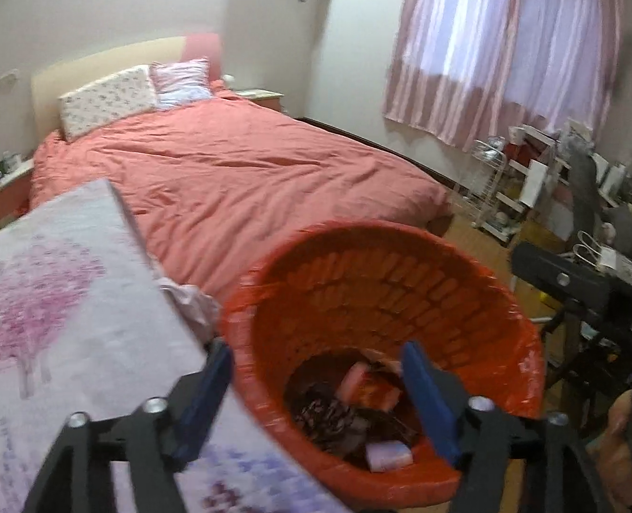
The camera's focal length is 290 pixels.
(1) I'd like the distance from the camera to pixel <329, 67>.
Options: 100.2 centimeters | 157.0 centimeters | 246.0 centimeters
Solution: 246.0 centimeters
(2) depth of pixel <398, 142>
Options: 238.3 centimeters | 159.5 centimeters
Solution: 238.3 centimeters
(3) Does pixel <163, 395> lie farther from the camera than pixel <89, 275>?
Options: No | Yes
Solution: No
